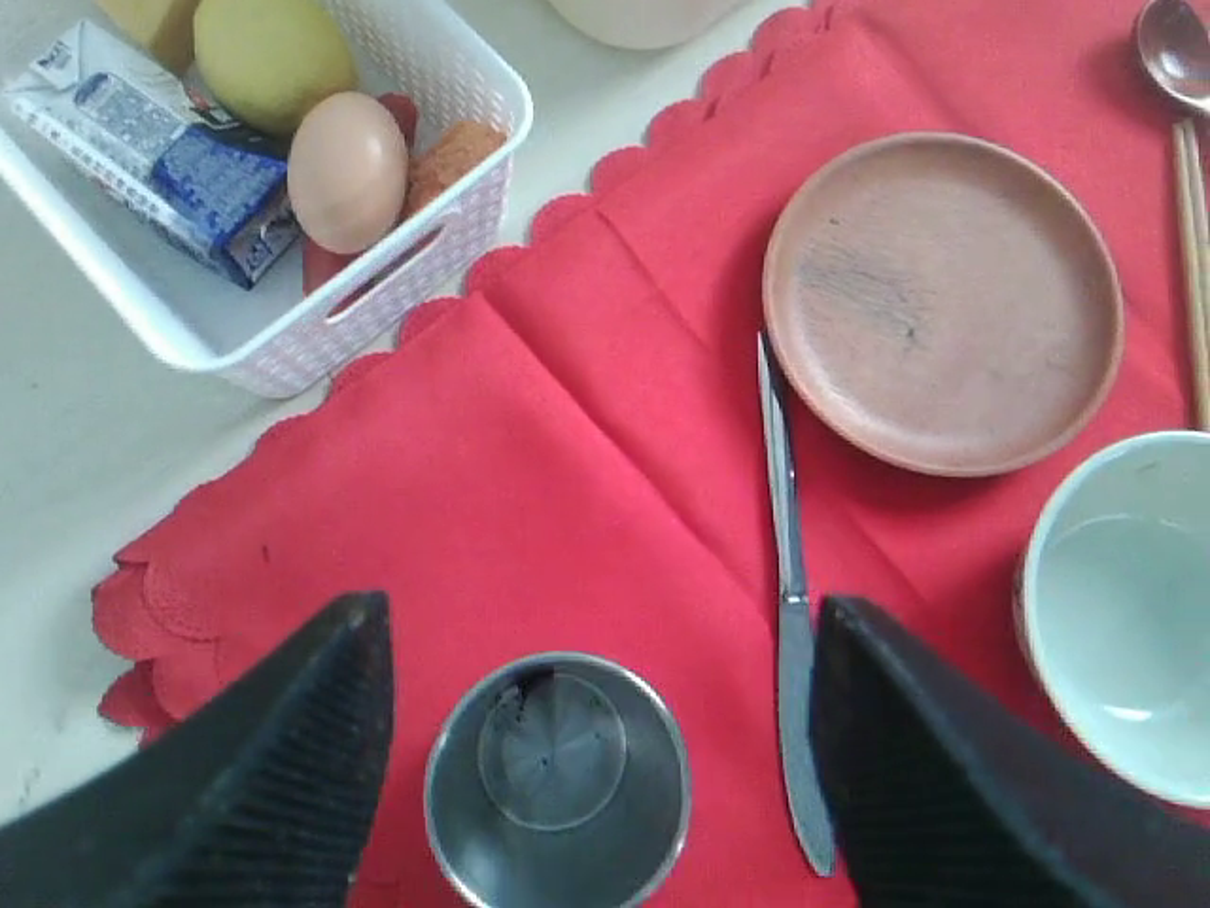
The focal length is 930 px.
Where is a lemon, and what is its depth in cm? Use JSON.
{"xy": [275, 57], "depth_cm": 34.6}
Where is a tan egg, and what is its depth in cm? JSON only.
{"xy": [346, 178], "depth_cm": 32.2}
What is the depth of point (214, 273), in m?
0.371
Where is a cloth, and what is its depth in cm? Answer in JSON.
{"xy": [539, 471], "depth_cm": 36.6}
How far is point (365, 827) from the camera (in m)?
0.109
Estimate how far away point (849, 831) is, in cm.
10.6
